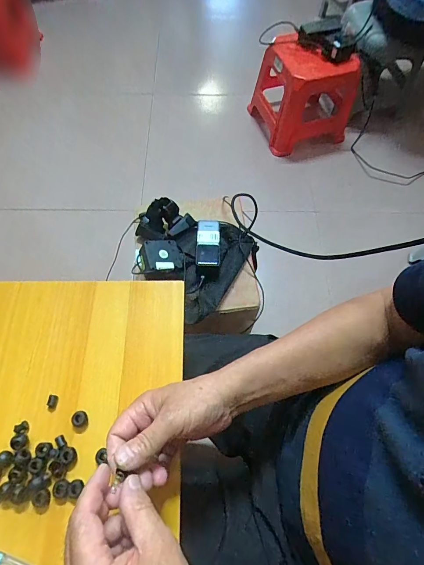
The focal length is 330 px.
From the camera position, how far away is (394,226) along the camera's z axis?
4.213ft

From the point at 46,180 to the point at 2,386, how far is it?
4.238 feet

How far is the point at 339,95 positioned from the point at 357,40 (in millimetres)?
191

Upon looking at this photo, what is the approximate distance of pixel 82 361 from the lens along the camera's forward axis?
0.424 metres

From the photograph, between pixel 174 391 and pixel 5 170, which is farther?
pixel 5 170

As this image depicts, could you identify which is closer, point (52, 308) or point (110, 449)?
point (110, 449)

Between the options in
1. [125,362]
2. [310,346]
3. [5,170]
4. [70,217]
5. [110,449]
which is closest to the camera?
[110,449]

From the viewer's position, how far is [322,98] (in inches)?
54.05

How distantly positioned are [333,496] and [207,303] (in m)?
0.488

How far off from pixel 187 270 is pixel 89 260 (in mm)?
565

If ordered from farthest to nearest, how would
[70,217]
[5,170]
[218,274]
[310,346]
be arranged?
[5,170]
[70,217]
[218,274]
[310,346]

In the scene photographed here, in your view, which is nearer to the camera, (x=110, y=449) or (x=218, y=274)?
(x=110, y=449)

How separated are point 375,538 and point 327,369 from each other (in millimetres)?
164

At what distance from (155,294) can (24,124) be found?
49.46 inches

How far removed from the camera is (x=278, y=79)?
4.088ft

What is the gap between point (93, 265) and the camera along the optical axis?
1.196 metres

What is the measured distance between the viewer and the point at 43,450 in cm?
37.3

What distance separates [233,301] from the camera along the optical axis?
0.777 meters

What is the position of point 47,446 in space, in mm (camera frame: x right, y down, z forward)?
(-187, 186, 375)

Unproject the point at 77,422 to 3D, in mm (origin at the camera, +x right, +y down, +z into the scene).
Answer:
(-156, 162, 382)

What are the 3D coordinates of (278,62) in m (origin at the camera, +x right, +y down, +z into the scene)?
(0.217, -0.723, 1.086)

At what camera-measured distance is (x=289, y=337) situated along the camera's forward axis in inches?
14.97

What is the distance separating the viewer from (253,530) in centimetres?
40.2
